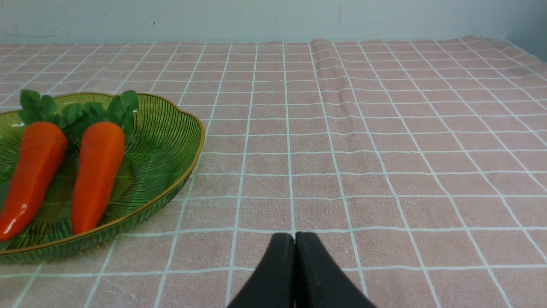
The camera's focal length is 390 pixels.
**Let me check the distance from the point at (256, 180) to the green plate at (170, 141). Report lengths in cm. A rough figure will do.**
11 centimetres

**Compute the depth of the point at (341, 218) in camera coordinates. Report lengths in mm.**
333 millimetres

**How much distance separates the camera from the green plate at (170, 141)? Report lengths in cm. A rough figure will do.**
42 centimetres

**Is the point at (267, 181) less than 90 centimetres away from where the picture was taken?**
yes

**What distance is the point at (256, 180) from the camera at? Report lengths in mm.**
377 millimetres

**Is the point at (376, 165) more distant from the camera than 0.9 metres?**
no

